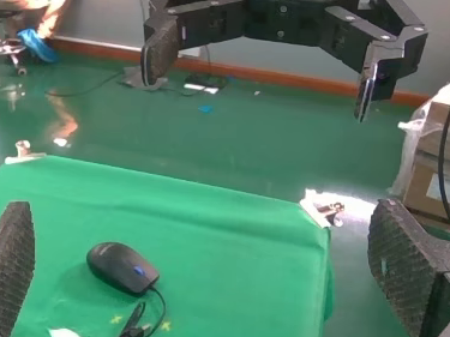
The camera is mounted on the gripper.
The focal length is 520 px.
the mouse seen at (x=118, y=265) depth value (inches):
27.8
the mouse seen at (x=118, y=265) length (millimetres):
97
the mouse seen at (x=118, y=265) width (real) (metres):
0.059
